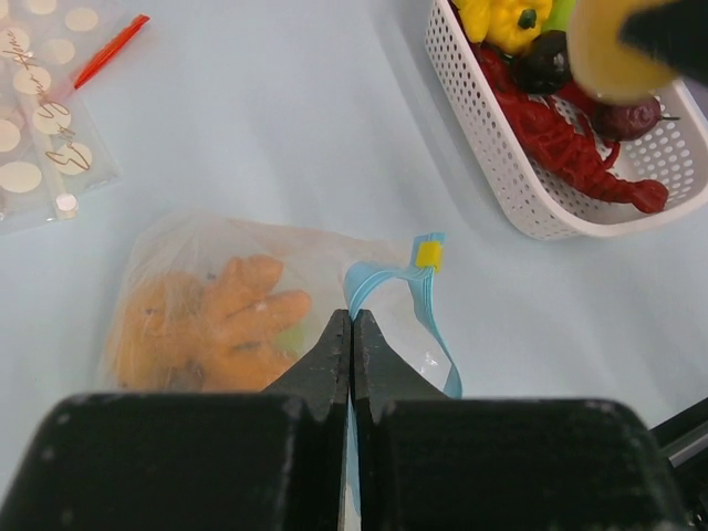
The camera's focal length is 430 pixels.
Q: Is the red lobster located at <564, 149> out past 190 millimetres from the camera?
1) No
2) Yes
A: 2
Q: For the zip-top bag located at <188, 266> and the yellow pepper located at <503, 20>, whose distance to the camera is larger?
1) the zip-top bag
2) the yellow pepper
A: 2
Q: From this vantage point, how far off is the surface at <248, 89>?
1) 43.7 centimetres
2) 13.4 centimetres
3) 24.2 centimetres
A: 1
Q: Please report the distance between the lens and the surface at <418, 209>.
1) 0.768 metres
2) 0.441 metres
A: 2
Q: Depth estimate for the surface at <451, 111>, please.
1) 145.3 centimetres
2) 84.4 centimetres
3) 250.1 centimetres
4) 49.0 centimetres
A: 4
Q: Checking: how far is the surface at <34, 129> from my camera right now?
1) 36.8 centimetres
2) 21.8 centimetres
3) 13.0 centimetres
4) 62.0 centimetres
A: 1
